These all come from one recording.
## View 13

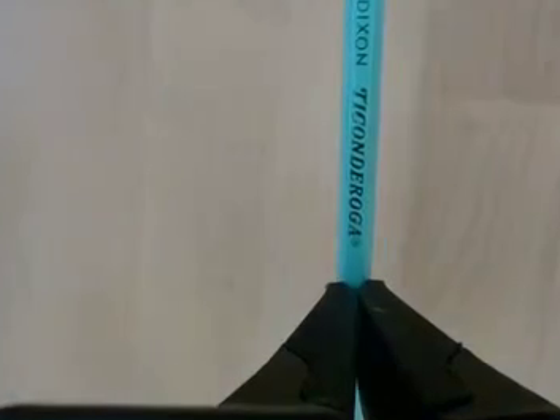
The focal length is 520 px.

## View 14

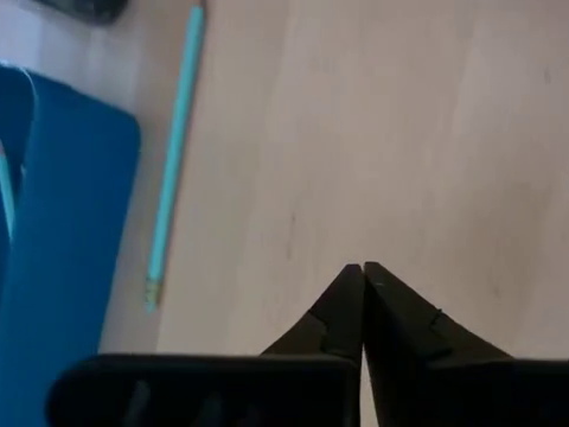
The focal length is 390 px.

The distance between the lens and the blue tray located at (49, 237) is 208 millimetres.
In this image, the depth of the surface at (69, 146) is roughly 202 millimetres.
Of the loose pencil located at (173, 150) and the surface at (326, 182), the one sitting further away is the loose pencil located at (173, 150).
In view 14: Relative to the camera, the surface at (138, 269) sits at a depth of 248 millimetres.
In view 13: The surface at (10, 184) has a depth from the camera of 198 millimetres.
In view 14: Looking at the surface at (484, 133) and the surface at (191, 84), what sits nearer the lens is the surface at (484, 133).
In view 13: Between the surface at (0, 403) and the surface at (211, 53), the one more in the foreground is the surface at (211, 53).
